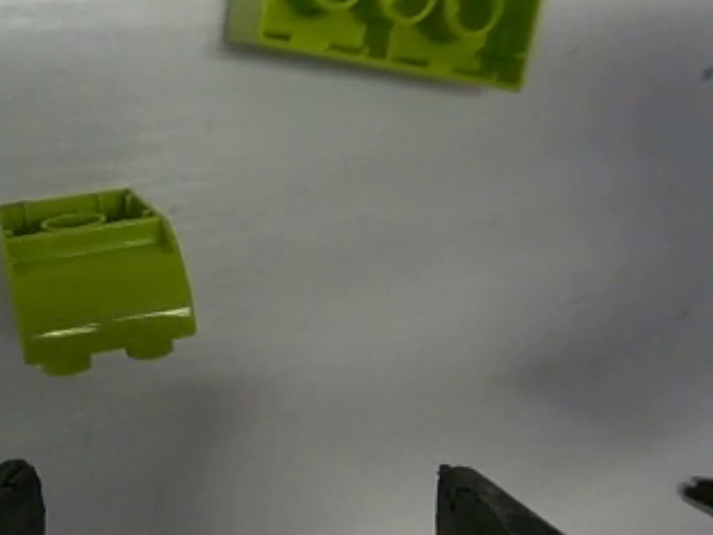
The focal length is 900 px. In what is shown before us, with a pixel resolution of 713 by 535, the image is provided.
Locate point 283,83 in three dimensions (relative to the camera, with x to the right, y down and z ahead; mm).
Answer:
(-17, -41, 208)

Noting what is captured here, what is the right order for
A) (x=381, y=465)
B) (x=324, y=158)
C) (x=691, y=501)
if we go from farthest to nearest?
1. (x=381, y=465)
2. (x=324, y=158)
3. (x=691, y=501)

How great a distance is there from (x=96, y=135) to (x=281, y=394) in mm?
80

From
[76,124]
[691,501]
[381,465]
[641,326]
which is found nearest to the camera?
[691,501]

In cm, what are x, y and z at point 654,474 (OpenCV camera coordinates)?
(9.7, 6.8, 29.5)

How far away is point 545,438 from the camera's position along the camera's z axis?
27.1 centimetres

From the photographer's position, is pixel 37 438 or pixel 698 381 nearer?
pixel 37 438

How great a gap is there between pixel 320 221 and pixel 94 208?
5.5 centimetres

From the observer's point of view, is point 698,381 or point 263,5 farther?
point 698,381

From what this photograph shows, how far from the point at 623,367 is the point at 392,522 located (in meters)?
0.08

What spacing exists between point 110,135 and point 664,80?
0.487 feet

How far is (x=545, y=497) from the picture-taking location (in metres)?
0.28

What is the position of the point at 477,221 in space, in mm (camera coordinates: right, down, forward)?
(31, -11, 240)

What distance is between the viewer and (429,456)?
0.25 metres

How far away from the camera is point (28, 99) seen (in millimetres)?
185

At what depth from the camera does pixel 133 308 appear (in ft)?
0.52

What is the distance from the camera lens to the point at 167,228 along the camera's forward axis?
169mm

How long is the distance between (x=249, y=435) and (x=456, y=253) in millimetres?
72

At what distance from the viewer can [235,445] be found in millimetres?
227

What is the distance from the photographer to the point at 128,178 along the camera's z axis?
0.651 feet

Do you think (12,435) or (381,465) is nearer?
(12,435)

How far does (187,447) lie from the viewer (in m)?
0.22

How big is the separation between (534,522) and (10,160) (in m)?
0.13
